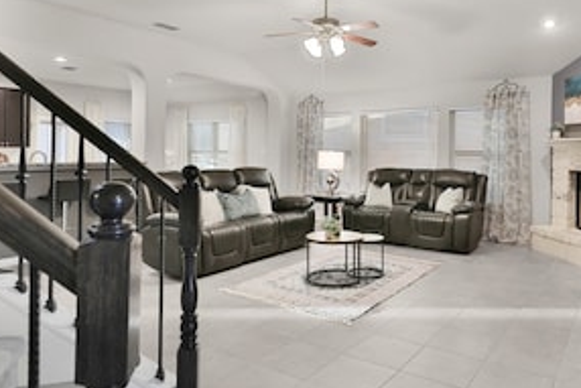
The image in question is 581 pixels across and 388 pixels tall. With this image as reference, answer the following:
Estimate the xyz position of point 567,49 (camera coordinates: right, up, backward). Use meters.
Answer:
(3.29, 1.71, -5.15)

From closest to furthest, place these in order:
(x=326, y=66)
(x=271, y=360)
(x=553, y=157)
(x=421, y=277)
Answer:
1. (x=271, y=360)
2. (x=421, y=277)
3. (x=553, y=157)
4. (x=326, y=66)

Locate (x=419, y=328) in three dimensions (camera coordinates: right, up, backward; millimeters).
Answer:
(922, -910, -3347)

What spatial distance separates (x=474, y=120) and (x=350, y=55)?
217 cm

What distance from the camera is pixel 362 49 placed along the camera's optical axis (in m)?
6.05

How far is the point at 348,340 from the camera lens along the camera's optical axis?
319 cm

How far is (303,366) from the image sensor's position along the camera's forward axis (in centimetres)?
283

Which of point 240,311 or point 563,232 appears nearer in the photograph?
point 240,311

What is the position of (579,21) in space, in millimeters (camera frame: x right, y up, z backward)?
(2967, 1764, -4406)

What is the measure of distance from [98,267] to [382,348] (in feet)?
8.57

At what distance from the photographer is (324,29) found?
12.8 ft

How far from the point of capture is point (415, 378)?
8.63 feet

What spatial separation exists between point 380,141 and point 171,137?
191 inches

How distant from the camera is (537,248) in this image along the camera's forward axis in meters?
5.80

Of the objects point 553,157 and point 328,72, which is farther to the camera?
point 328,72

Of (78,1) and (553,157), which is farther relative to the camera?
(553,157)

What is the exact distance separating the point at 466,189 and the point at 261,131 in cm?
404

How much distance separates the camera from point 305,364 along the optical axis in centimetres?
286

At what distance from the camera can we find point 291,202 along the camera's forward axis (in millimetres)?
6175

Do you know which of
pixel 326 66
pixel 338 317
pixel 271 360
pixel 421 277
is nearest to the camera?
pixel 271 360

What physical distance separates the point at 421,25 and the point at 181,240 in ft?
13.5

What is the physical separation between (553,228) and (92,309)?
238 inches

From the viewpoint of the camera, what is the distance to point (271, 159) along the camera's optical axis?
8357 mm
